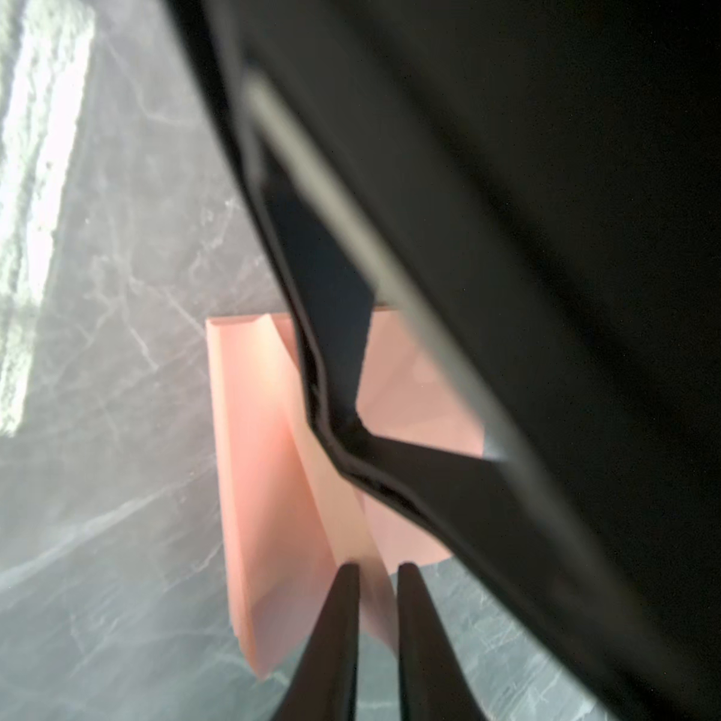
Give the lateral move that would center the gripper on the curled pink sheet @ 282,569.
Left 2.6cm
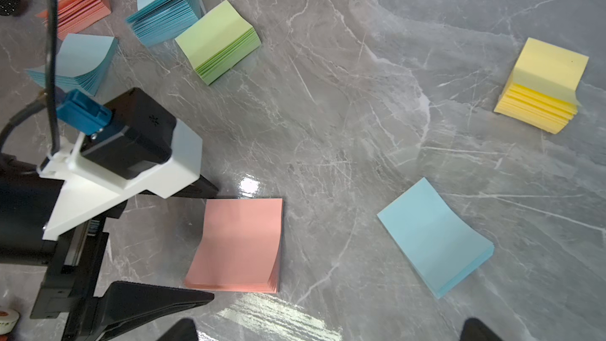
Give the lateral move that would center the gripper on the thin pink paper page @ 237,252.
Left 8.5cm
